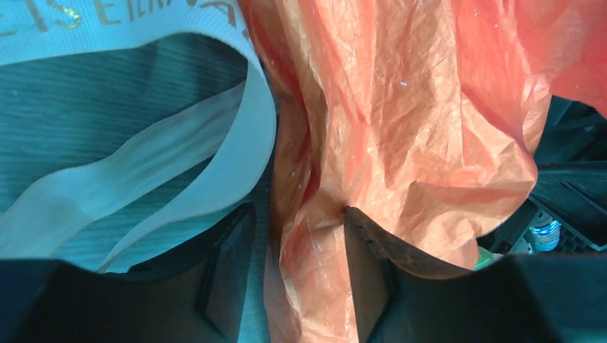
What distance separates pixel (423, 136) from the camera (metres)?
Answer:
0.134 metres
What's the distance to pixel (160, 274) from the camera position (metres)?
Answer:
0.065 metres
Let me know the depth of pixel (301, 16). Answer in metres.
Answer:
0.090 metres
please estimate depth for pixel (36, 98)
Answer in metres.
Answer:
0.091 metres
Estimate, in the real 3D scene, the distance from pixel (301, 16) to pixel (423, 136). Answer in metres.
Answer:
0.075 metres
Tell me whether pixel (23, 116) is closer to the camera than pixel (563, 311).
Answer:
no
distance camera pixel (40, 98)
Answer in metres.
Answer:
0.091 metres
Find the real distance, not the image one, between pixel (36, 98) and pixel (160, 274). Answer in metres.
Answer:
0.071 metres
